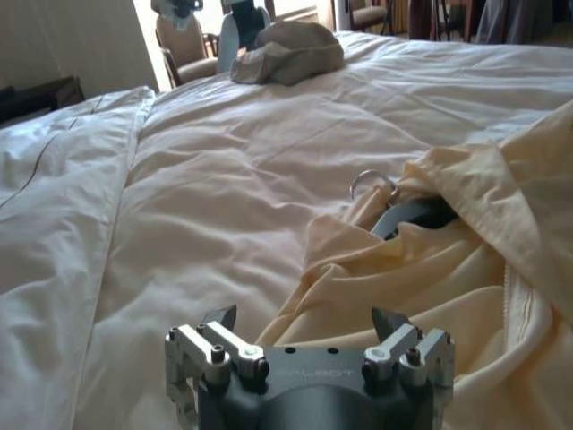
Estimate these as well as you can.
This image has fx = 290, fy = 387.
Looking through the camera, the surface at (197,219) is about 0.469 m away.
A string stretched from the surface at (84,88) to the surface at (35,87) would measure 0.352 m.
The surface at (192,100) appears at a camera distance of 1.066 m.
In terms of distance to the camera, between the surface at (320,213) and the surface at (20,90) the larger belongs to the surface at (20,90).
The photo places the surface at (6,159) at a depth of 0.644 m.
